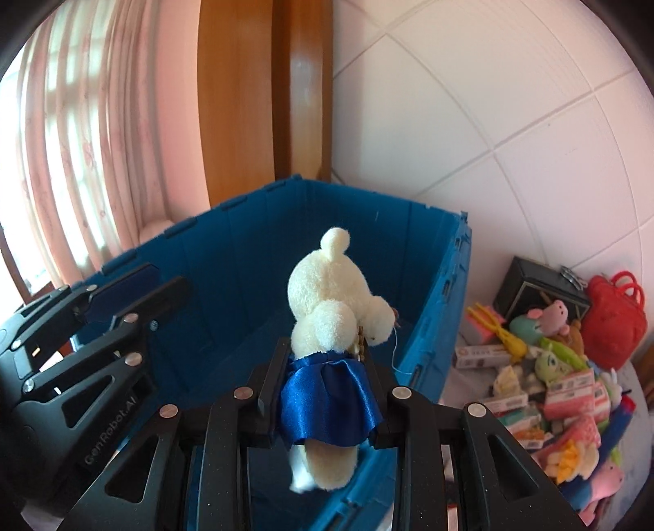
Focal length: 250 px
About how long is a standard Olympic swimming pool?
An Olympic swimming pool is 50 metres long.

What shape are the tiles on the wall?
The wall tiles look square.

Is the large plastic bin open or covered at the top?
It is open at the top, with no lid on it.

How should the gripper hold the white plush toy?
Gently, around its middle.

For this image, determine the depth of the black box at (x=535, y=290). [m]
0.481 m

